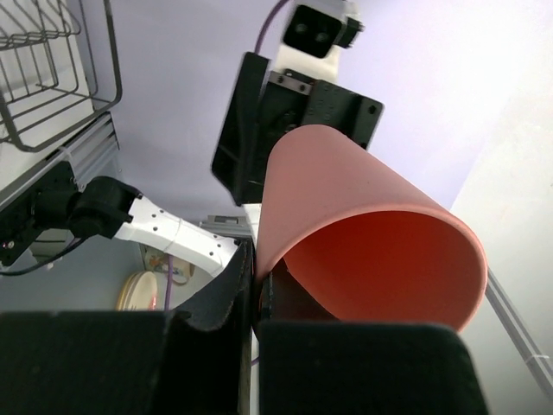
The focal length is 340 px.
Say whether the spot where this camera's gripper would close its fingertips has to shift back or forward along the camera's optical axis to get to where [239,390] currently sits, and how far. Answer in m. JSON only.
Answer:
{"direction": "back", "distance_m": 0.076}

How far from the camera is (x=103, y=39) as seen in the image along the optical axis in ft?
2.102

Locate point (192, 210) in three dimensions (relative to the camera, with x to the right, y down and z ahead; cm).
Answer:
(-22.0, 0.2, 89.8)

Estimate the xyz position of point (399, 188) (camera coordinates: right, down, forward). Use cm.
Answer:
(4.0, -0.7, 10.9)

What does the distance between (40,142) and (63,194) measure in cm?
9.9

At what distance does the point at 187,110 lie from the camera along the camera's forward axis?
0.728m

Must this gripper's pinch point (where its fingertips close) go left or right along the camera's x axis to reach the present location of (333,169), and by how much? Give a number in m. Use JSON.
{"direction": "right", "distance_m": 0.028}

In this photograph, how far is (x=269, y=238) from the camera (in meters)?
0.112

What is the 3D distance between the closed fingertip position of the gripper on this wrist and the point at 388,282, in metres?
0.062

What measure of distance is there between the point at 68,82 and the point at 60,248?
0.295 m

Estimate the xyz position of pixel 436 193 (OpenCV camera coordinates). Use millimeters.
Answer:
(425, -43, 885)

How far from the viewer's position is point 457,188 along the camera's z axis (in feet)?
2.884

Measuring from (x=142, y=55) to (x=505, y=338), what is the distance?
1470mm

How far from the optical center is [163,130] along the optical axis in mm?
760

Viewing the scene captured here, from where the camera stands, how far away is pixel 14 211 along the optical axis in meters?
0.476

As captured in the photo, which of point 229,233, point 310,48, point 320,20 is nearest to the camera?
point 320,20

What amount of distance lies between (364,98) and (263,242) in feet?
0.693

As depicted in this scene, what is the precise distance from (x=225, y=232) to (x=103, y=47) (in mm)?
491

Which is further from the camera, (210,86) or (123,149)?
(123,149)

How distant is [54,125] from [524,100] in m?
0.954

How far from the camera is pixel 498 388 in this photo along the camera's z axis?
1.447m

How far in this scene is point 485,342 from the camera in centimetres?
124.9

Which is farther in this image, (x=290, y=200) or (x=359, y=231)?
(x=359, y=231)

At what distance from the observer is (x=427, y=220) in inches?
5.62

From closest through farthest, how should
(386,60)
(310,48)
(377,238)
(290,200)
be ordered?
(290,200)
(377,238)
(310,48)
(386,60)

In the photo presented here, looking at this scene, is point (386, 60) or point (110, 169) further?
point (110, 169)

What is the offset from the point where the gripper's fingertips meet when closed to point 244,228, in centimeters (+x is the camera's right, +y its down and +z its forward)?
(-7.5, 3.3, 76.0)
